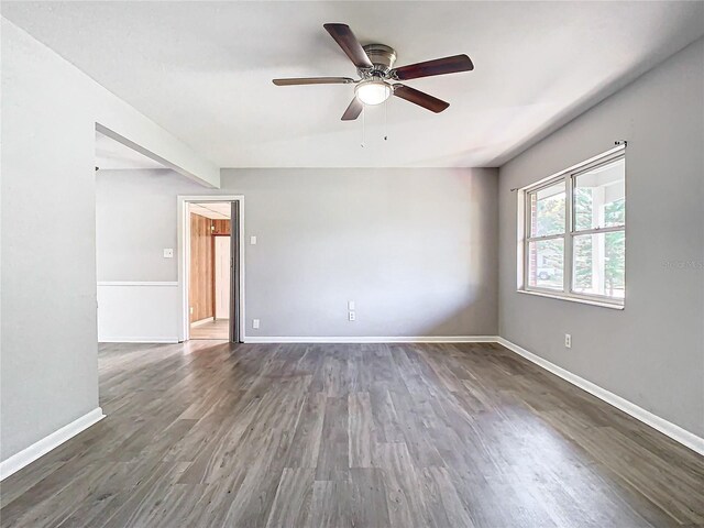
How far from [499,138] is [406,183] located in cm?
152

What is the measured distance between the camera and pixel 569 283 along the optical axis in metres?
3.71

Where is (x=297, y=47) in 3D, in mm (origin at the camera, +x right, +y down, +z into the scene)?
(-333, -1321, 2285)

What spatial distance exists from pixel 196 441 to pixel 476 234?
14.0 feet

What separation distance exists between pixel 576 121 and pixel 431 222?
217 centimetres

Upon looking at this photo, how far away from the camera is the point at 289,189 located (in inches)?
205

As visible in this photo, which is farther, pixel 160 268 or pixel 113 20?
pixel 160 268

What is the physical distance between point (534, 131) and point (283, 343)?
3.94 metres

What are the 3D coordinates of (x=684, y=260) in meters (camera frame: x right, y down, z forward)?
(2.07, -0.02, 2.32)

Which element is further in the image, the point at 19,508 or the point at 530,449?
the point at 530,449

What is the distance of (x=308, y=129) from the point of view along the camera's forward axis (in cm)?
367

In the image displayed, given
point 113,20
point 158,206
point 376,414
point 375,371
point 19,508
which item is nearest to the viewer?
point 19,508

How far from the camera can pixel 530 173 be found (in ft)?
14.1

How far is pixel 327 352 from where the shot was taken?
4.66 m

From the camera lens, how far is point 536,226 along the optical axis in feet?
14.9

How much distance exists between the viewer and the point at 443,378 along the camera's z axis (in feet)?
11.8

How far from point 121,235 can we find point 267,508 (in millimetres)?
4800

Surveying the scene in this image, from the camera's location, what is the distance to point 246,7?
1921 millimetres

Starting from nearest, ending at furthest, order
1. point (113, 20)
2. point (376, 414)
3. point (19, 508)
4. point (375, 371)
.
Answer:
point (19, 508)
point (113, 20)
point (376, 414)
point (375, 371)

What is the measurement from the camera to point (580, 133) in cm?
336

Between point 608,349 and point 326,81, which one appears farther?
point 608,349

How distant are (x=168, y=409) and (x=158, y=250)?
3019 millimetres

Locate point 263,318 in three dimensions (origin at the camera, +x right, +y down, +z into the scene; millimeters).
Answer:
(-1232, 758, 5203)
